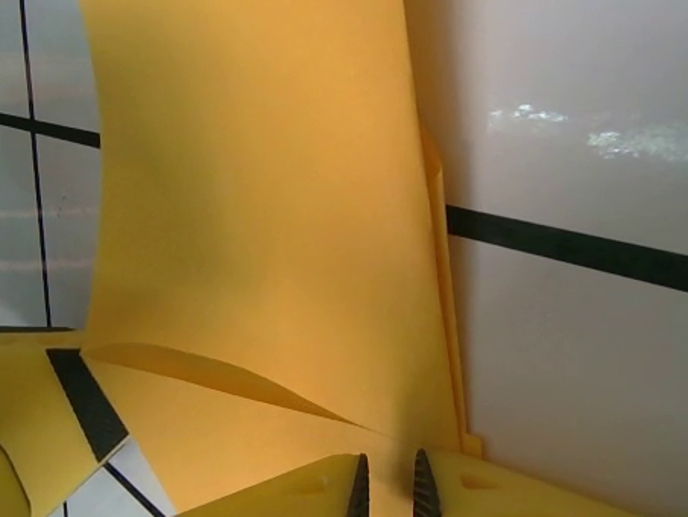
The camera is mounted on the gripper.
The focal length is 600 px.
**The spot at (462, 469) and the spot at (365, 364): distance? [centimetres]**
2.4 cm

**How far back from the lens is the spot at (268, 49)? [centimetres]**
10.0 cm

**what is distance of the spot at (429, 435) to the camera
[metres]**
0.090 m

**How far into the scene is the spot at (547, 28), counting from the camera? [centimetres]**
7.0 cm

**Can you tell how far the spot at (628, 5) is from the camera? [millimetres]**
63 mm

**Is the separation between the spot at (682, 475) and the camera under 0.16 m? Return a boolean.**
true

